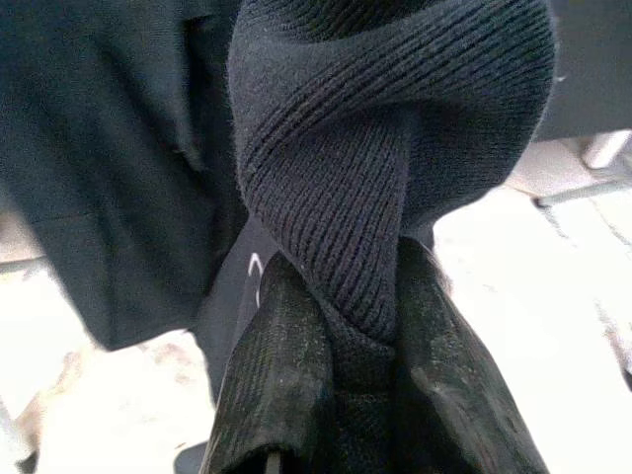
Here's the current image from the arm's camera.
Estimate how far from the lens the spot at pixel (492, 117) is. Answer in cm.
~6.7 centimeters
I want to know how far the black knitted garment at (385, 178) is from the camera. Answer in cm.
~6.2 centimeters
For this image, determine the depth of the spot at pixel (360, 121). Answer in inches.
~2.4 inches
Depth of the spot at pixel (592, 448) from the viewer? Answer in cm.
~58.0 centimeters
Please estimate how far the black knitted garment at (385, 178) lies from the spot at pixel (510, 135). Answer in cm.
~2.7 centimeters
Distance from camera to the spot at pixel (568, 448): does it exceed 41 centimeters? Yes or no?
yes
